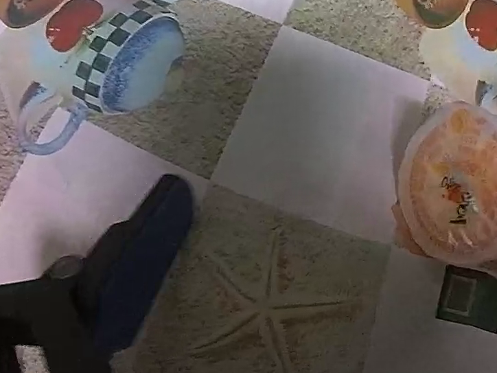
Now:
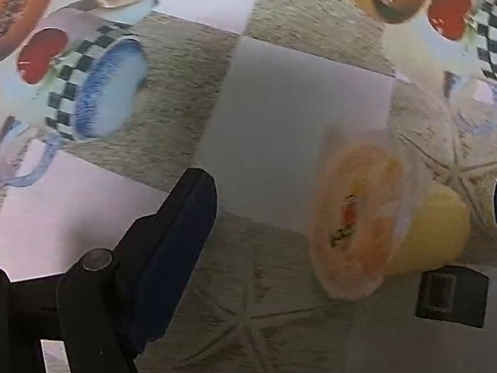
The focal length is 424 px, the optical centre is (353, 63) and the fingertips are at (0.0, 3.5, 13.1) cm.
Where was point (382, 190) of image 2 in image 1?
[411, 189]
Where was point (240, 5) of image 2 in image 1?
out of view
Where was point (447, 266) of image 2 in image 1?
[468, 270]
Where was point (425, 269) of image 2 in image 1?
[449, 271]
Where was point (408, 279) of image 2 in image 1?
[432, 280]
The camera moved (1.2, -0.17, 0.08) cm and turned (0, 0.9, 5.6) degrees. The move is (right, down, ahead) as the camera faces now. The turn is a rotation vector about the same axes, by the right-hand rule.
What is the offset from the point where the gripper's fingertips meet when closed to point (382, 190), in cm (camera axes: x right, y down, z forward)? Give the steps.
Same point in image 1: (411, 189)
Lens distortion: too large to triangulate
Depth ≈ 13.2 cm
Right of the camera = (x - centre x) * depth / focal length = (382 - 353) * 13.2 / 424 = 0.9 cm
Down from the camera = (y - centre y) * depth / focal length = (190 - 63) * 13.2 / 424 = 4.0 cm
Offset = (right, down, depth) - fingertips = (0.9, 4.0, 13.2) - (0.0, 3.5, 13.1) = (0.9, 0.5, 0.1) cm
Between the fingers? yes
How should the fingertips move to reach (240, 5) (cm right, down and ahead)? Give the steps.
Same point in image 1: out of view, so can't triangulate
Depth ≈ 16.5 cm
Right of the camera = (x - centre x) * depth / focal length = (240 - 353) * 16.5 / 424 = -4.4 cm
Down from the camera = (y - centre y) * depth / focal length = (5 - 63) * 16.5 / 424 = -2.3 cm
Offset = (right, down, depth) - fingertips = (-4.4, -2.3, 16.5) - (0.0, 3.5, 13.1) = (-4.4, -5.8, 3.4) cm
Between the fingers? no
